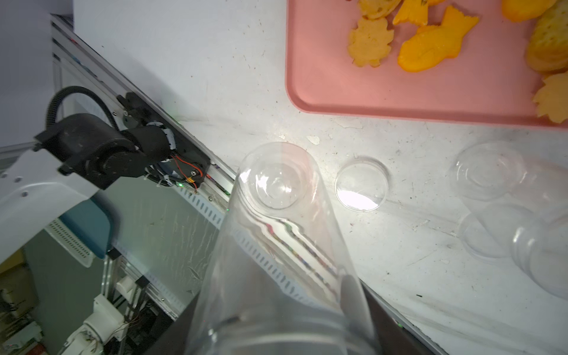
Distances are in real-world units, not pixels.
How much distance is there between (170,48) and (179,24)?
0.037 m

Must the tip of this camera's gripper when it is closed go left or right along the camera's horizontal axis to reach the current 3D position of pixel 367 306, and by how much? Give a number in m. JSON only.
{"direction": "right", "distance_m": 0.031}

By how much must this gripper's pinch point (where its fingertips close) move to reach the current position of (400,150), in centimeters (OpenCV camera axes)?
(14.2, -7.6, 14.1)

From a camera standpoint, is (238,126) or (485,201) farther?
(238,126)

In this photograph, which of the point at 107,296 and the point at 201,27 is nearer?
the point at 201,27

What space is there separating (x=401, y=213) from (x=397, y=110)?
0.404 feet

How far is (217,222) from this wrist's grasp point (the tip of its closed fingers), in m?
0.334

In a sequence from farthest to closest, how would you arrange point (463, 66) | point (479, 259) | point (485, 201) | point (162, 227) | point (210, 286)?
point (162, 227), point (479, 259), point (485, 201), point (463, 66), point (210, 286)

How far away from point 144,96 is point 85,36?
0.157m

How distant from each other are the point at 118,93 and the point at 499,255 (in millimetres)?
639

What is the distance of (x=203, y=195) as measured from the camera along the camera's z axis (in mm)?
390

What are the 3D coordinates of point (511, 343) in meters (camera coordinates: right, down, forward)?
(0.307, 0.211, 0.264)

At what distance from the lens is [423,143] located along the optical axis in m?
0.225

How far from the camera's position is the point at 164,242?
0.505 meters

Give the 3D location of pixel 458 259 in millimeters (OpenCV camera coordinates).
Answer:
(227, 103, 253)

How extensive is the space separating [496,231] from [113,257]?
87.4cm

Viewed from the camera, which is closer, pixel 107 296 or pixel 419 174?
pixel 419 174

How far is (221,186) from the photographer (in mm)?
371

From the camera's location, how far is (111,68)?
374 mm

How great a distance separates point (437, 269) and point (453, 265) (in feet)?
0.061

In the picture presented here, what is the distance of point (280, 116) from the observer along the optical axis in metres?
0.278

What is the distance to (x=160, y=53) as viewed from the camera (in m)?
0.319

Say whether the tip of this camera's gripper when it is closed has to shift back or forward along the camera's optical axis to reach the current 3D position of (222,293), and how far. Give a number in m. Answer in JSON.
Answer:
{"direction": "back", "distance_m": 0.027}

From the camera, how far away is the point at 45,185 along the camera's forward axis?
0.220 meters

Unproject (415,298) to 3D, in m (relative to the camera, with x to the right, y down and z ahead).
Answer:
(0.200, 0.174, 0.294)

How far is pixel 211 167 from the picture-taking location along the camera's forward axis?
1.190 ft

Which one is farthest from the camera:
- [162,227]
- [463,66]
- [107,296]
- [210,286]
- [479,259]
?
[107,296]
